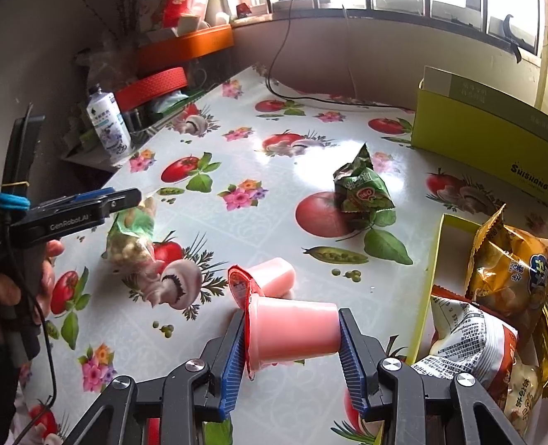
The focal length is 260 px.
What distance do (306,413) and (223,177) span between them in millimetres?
290

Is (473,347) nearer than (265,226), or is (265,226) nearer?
(473,347)

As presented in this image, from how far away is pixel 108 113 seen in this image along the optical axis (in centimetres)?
42.0

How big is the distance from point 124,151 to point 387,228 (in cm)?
54.4

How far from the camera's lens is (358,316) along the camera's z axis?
17.8cm

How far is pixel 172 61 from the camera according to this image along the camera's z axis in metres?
0.568

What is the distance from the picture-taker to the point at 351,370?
0.253ft

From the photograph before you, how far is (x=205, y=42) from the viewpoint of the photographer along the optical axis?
54.7 centimetres

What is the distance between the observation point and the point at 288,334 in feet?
0.318

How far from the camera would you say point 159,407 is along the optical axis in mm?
59

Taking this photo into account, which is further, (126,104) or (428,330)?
(126,104)

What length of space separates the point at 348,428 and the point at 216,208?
256 millimetres

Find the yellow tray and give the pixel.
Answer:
(424,320)

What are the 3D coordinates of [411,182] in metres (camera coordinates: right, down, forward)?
(0.167, -0.052, 0.278)

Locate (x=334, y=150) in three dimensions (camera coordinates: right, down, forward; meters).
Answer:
(0.084, -0.103, 0.346)

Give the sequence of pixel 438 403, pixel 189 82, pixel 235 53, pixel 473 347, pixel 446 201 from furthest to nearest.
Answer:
pixel 235 53
pixel 189 82
pixel 446 201
pixel 473 347
pixel 438 403

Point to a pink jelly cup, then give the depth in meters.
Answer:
[294,333], 0.098 meters

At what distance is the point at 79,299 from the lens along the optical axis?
0.764ft

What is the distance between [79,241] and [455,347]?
17.98 inches
